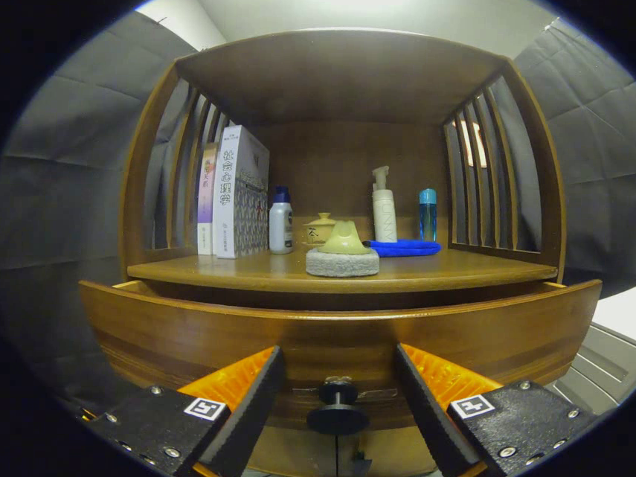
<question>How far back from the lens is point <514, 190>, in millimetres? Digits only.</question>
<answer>254</answer>
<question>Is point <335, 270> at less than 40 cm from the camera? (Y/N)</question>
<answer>Y</answer>
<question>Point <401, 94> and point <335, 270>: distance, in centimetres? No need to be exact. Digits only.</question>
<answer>41</answer>
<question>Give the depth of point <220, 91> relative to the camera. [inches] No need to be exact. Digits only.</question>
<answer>13</answer>
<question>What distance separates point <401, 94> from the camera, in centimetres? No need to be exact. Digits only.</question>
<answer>37</answer>
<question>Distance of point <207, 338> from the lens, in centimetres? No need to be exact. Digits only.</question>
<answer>14</answer>
